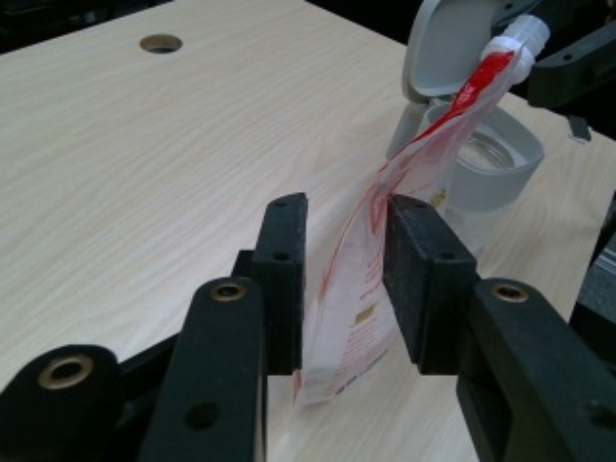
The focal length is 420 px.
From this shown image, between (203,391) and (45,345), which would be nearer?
(203,391)

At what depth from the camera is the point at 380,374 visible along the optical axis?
272 millimetres

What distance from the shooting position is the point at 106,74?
451 millimetres

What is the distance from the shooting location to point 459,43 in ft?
0.92

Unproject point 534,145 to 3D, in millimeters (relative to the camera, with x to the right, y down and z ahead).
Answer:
(156, -59, 283)

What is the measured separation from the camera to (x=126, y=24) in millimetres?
527

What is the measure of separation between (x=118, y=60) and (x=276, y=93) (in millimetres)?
181

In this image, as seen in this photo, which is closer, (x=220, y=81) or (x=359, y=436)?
(x=359, y=436)

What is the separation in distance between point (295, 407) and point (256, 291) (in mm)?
202

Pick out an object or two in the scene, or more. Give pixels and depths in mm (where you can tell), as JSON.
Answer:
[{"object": "pouch", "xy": [349, 308]}, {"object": "open grey flip lid", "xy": [449, 49], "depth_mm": 280}]

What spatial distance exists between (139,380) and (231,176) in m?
0.32

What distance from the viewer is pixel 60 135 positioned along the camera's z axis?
15.04 inches

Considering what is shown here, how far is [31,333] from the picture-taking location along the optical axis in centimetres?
26.4

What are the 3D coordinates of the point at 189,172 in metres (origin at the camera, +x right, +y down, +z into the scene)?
(-0.104, -0.052, 0.371)

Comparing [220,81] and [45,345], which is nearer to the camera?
[45,345]

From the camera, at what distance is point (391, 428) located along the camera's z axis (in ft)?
0.82

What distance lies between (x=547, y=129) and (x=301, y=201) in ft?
1.57

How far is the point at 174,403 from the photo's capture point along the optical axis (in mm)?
52
